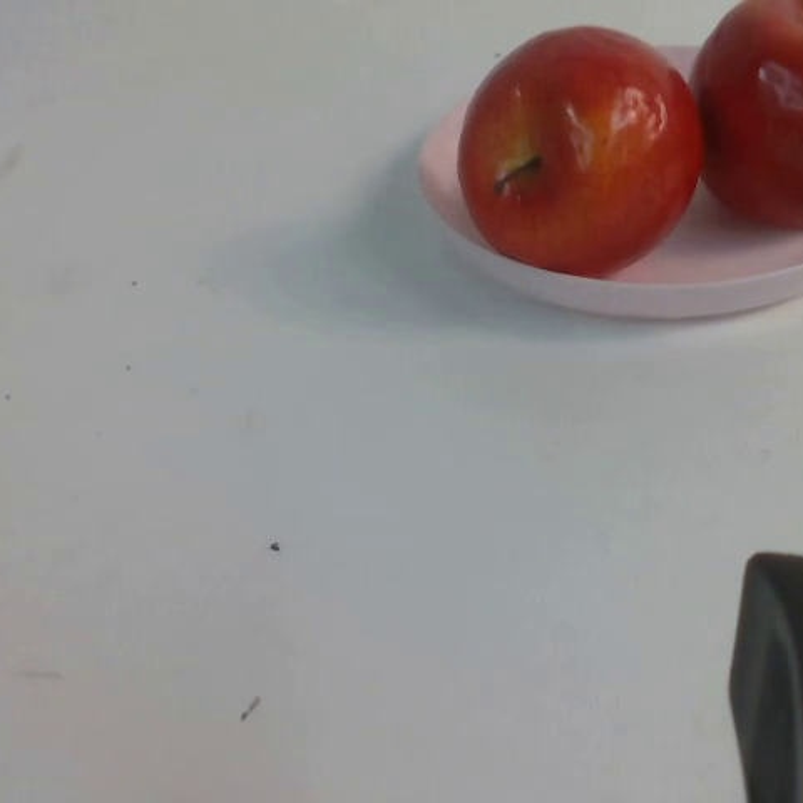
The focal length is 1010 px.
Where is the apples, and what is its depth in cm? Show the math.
Position in the image: (583, 149)
Edge pixels: (541, 269), (620, 32)
Apparent size = sqrt((620 - 541)**2 + (269 - 32)**2) = 250 px
Real size ~ 7.7 cm
Distance = focal length * real size / apparent size = 1010 * 7.7 / 250 = 31.1 cm
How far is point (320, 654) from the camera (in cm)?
26.0
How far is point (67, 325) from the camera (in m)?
0.376
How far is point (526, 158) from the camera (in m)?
0.314
